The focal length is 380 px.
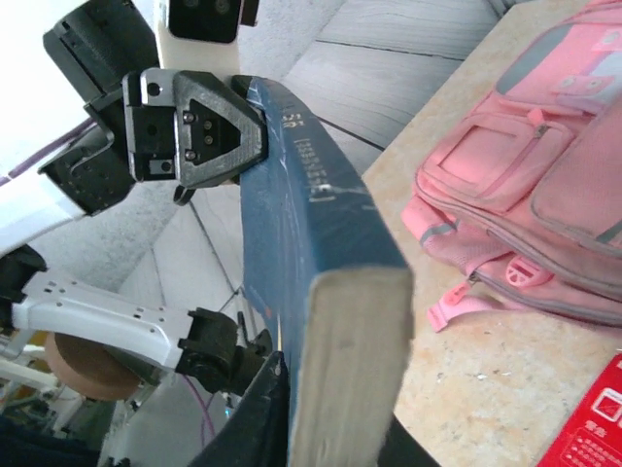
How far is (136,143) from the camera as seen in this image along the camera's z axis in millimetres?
209

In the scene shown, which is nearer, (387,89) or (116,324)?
(116,324)

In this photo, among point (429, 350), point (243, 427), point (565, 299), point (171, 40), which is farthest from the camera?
point (429, 350)

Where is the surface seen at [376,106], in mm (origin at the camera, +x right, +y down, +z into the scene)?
(127, -250, 750)

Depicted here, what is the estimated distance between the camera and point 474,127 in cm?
44.9

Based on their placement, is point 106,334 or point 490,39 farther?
point 490,39

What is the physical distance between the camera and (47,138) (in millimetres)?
629

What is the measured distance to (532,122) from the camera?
37.9 cm

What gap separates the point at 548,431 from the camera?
0.897 ft

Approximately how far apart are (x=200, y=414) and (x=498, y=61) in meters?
0.76

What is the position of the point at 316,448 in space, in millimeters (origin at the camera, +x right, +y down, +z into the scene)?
(1, 32, 56)

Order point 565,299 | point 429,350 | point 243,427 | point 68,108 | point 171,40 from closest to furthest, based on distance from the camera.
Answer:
point 243,427, point 171,40, point 565,299, point 429,350, point 68,108

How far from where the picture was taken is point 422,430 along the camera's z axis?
34.6cm

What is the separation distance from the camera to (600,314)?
26.2cm

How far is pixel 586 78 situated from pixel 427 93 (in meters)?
0.42

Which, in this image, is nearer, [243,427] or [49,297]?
[243,427]

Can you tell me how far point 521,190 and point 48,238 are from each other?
778 millimetres

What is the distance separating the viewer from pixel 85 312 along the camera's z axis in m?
0.46

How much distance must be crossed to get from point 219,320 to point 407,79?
56.9 cm

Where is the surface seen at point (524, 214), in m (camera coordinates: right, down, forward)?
(0.194, -0.017, 0.346)

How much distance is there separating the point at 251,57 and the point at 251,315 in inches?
18.98

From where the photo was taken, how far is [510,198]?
0.36 metres

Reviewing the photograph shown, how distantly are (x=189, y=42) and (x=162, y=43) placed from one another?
14mm
